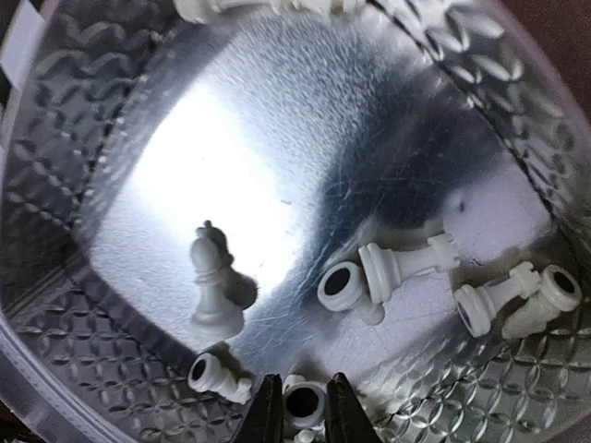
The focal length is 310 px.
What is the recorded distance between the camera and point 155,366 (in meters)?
0.132

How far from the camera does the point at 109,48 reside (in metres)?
0.063

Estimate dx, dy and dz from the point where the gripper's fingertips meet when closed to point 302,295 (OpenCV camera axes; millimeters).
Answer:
(-1, -28, 15)

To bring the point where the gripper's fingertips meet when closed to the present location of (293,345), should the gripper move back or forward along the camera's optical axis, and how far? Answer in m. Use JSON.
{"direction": "forward", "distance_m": 0.025}

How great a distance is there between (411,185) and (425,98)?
0.084 ft

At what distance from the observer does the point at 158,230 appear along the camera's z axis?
0.352 feet

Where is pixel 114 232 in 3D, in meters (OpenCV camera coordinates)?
(-0.075, 0.005, 0.112)

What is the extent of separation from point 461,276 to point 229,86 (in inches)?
3.73

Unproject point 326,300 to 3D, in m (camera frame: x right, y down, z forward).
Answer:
(0.008, 0.024, 0.091)

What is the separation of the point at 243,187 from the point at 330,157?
1.11 inches

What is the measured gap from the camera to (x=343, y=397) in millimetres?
74

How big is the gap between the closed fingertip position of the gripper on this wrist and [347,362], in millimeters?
30

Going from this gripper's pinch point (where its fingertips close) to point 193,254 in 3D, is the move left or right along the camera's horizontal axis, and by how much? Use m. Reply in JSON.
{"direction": "left", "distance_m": 0.037}

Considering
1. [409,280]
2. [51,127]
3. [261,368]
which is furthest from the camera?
[261,368]

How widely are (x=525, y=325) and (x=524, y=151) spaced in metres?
0.063

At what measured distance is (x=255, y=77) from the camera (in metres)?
0.082

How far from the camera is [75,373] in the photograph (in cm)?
9.9

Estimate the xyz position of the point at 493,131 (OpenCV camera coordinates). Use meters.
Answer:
(0.056, -0.025, 0.076)

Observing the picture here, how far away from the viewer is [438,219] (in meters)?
0.089

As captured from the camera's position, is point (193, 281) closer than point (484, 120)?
No

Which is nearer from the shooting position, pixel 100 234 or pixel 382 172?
pixel 382 172

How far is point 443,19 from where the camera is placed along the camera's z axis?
0.147ft

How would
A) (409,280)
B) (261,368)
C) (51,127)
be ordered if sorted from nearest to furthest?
(51,127)
(409,280)
(261,368)

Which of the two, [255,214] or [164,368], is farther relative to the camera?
[164,368]

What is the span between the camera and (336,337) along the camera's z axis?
0.369ft

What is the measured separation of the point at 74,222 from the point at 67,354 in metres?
0.059

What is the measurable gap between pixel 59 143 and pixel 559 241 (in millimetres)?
164
